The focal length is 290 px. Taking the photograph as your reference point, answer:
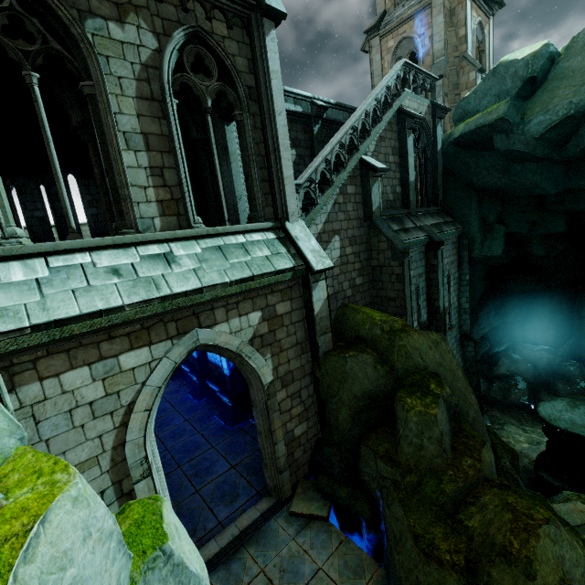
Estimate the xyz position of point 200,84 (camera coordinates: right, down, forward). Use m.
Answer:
(-2.12, -4.80, 6.75)

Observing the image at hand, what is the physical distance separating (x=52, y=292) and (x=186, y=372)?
12.6m

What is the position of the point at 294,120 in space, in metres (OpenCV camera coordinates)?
(0.10, -7.43, 12.62)

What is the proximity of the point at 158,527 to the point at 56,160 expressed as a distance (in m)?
6.00

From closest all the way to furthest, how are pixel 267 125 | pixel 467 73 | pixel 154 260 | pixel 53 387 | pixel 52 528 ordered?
pixel 52 528, pixel 53 387, pixel 154 260, pixel 267 125, pixel 467 73

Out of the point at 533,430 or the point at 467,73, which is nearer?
the point at 467,73

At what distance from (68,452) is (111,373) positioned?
1.37 m

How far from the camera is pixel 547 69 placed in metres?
10.0

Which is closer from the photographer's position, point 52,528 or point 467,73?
point 52,528

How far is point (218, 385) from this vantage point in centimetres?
1295

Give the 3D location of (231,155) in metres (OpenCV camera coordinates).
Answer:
(-2.03, -4.56, 9.75)

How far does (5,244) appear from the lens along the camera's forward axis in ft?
15.3

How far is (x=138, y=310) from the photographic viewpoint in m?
5.28

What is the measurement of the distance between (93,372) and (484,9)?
27975mm

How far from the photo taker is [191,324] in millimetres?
6141

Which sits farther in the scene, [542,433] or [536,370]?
[536,370]

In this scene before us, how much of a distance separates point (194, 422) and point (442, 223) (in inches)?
592

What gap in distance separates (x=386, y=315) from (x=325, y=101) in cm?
1052

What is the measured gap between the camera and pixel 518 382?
22094 millimetres

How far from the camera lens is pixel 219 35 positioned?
6930 mm

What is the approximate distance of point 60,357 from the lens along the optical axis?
474 cm

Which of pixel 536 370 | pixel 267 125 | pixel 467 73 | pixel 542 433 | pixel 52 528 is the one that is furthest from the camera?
pixel 536 370

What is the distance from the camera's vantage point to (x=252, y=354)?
23.3ft
